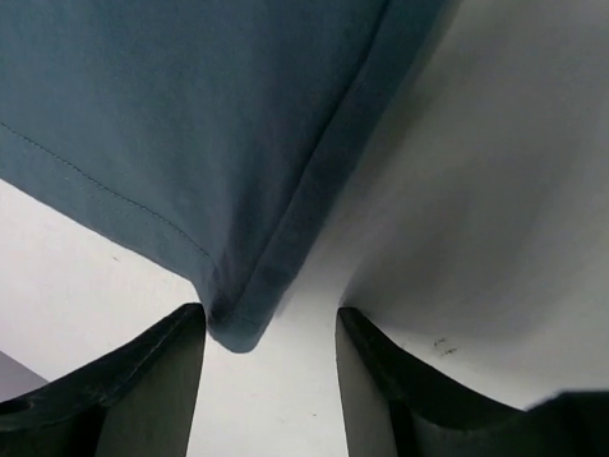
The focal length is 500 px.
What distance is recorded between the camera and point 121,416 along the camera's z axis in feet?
0.250

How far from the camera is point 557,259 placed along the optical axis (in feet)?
0.341

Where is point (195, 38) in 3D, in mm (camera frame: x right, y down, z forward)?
(-22, -38, 102)

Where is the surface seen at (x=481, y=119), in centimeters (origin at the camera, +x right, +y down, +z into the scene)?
(3.2, -1.9, 9.1)

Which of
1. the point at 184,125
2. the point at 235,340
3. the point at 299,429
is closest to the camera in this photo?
the point at 184,125

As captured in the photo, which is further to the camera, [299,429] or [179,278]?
[299,429]

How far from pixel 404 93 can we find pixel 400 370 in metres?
0.051

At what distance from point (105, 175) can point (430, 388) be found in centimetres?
11.1

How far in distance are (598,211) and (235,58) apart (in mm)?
75

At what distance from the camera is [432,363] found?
5.71 inches

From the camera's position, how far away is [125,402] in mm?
78

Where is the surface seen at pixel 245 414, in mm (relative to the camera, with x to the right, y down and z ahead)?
(-28, 89, 232)

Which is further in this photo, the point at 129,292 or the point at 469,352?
the point at 129,292

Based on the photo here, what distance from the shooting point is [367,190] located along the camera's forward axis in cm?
11.2

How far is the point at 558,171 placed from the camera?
0.091 metres

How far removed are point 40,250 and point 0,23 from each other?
0.356ft

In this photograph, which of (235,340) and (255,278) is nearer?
(255,278)

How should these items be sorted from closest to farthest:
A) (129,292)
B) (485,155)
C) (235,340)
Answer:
(485,155) → (235,340) → (129,292)

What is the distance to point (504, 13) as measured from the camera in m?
0.079

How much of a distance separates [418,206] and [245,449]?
0.691 feet

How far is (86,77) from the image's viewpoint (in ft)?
0.399

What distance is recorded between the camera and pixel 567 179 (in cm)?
9.2
